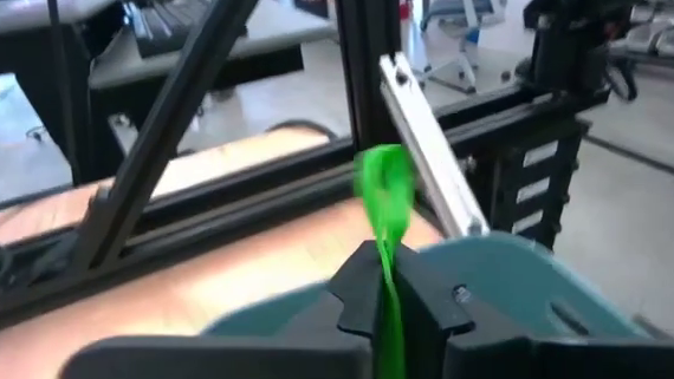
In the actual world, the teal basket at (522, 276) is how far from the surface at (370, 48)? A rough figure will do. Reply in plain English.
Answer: 18 cm
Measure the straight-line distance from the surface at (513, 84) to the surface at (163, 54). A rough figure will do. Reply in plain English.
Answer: They're about 47 cm apart.
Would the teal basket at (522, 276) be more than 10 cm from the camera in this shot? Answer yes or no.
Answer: yes
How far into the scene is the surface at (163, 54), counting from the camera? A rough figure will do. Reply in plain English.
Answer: It's 55 cm away.
